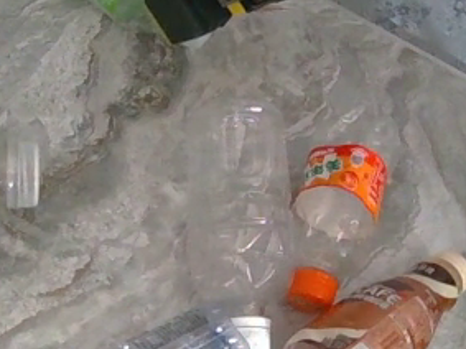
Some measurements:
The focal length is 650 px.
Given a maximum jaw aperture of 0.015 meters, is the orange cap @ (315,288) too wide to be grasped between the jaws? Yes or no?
Yes

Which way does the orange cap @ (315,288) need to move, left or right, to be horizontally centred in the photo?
Left

